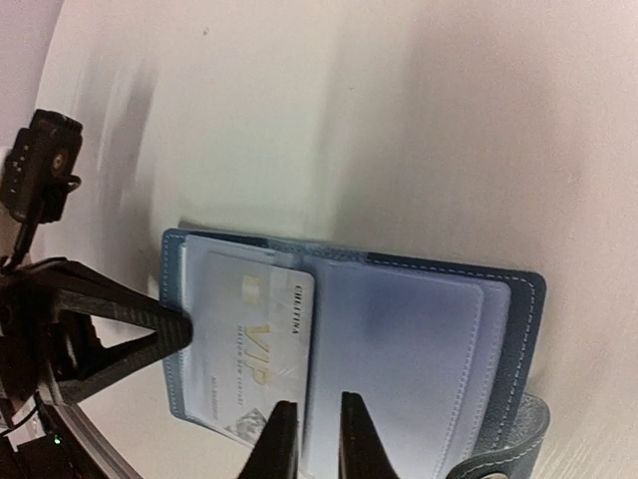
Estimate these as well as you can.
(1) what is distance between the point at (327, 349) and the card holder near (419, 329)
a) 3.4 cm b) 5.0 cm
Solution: a
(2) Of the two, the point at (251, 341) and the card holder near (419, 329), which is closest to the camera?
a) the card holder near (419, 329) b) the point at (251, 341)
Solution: a
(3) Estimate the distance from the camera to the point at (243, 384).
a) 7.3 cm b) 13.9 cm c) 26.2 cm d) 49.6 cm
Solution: b
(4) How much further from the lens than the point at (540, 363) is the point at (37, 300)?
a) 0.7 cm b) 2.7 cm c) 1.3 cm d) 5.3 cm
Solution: b
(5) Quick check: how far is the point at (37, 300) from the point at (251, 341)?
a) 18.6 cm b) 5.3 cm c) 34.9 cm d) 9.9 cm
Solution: d
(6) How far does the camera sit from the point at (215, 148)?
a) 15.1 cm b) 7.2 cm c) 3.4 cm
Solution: a
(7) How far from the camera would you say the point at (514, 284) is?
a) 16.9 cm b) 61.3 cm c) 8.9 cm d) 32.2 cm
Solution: c
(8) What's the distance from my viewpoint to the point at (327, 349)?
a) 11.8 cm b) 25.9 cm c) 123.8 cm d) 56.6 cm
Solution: a
